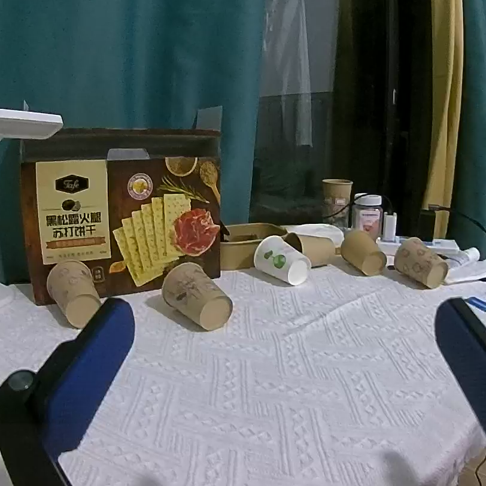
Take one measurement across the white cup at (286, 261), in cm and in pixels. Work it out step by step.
Actual size: about 10.4 cm
Edge pixels: (257, 247), (309, 273)
Size in the image = sqrt((309 - 257)^2 + (273 - 247)^2) = 58 px
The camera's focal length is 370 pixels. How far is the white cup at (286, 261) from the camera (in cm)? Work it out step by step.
Depth = focal length * actual size / size in the image = 370 * 10.4 / 58 = 66.3 cm
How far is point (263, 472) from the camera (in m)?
0.235
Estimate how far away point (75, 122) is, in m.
0.566
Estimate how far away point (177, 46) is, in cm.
66.2
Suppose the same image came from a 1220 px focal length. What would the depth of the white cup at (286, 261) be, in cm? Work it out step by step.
Depth = focal length * actual size / size in the image = 1220 * 10.4 / 58 = 218.8 cm
